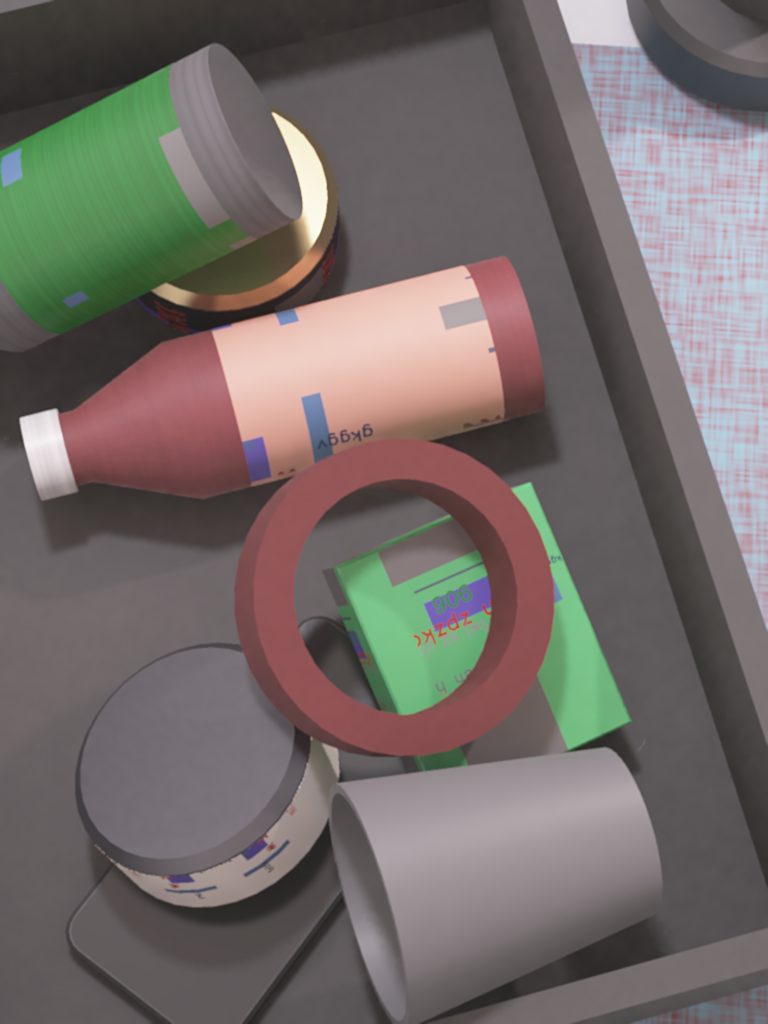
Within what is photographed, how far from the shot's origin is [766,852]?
802 millimetres

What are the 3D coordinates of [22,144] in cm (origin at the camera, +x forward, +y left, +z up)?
(80.7, 12.3, 12.5)

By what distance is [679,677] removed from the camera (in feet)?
2.75

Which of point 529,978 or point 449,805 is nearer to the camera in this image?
point 449,805

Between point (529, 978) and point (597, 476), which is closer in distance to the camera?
point (529, 978)

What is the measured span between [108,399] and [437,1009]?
9.52 inches

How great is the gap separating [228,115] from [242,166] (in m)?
0.02

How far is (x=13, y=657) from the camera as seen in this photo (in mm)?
840

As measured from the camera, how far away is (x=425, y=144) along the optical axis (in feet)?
2.96

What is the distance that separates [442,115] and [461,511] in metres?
0.19

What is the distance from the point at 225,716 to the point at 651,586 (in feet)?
0.55

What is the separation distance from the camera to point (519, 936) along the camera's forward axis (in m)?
0.72

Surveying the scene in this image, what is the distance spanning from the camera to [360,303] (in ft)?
2.71

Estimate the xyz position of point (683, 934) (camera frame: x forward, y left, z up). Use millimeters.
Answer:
(811, -102, -144)

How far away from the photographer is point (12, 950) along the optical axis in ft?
2.65

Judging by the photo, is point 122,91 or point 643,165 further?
point 643,165

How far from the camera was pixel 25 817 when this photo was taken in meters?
0.82
